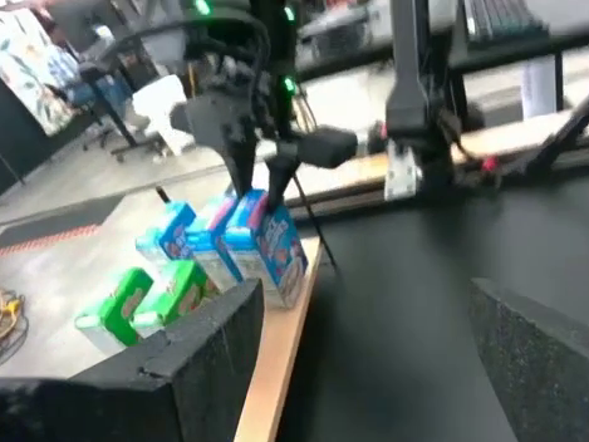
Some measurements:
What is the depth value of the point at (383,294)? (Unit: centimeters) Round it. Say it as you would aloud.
Fifty centimetres

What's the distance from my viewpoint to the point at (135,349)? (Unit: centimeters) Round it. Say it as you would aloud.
Seven centimetres

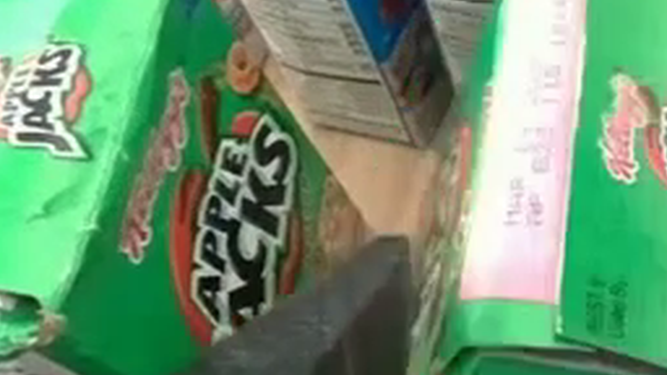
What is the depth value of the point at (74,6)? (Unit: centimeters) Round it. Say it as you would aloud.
Fifteen centimetres

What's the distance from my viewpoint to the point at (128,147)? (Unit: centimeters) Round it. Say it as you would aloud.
Fourteen centimetres

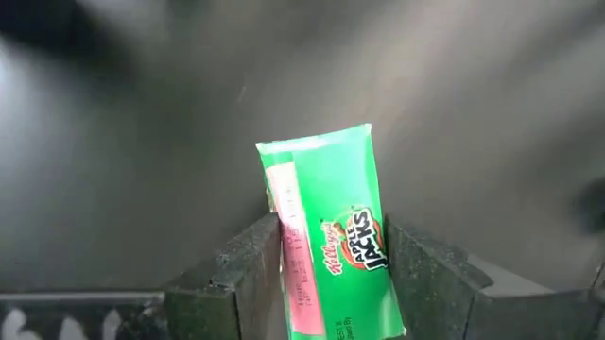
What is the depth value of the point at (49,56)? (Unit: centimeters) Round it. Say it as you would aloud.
Twenty-six centimetres

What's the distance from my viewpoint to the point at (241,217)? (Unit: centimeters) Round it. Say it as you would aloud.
Twenty-six centimetres

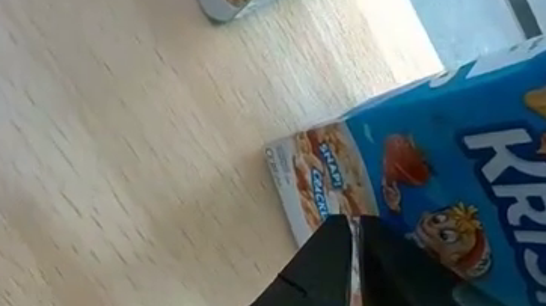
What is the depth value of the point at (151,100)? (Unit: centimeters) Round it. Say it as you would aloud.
Thirteen centimetres

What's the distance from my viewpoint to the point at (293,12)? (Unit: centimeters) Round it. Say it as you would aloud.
Fifteen centimetres

